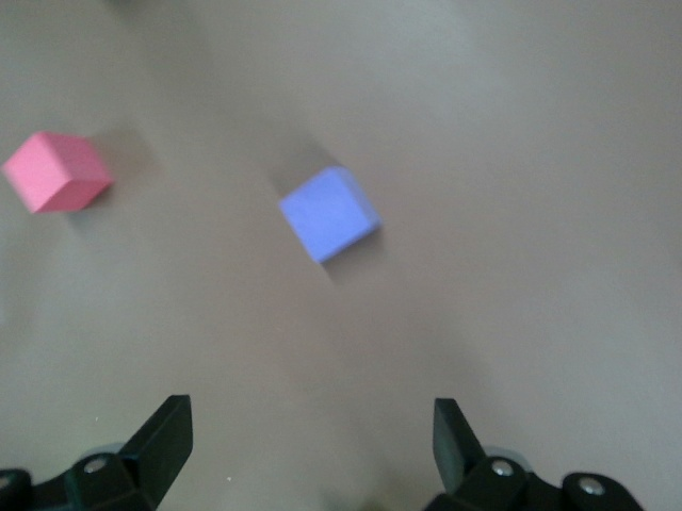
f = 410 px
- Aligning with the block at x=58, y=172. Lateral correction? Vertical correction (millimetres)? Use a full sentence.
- To aim the arm at the block at x=58, y=172, jog it 281 mm left and 116 mm up.
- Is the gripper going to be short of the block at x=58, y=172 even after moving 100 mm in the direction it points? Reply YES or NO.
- YES
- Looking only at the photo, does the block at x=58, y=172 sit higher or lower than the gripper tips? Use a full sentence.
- In the photo, the block at x=58, y=172 appears higher than the gripper tips.
